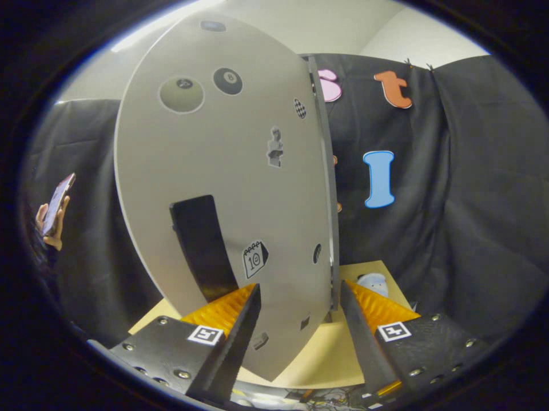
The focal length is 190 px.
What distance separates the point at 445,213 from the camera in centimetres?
68.0

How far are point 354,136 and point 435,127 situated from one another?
16.89 inches

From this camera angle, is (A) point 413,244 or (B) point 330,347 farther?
(A) point 413,244

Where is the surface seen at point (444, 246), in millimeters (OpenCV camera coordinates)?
(951, 260, 710)

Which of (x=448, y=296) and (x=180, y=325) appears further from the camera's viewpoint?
(x=448, y=296)

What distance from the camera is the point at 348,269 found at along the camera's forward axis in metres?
0.930

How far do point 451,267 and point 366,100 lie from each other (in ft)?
3.678

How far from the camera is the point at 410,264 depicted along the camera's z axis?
0.885m

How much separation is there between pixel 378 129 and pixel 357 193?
0.361 m

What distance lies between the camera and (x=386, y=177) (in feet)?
2.466

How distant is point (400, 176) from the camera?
2.388 feet

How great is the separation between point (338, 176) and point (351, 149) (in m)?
0.155

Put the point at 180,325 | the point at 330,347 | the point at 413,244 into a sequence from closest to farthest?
the point at 180,325
the point at 330,347
the point at 413,244

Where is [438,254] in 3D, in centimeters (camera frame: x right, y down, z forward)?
(96.3, 33.0, 76.2)

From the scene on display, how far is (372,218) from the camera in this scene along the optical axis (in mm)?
843

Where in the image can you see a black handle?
[202, 248]

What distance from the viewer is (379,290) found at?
592 millimetres

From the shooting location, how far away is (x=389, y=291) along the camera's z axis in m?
0.662
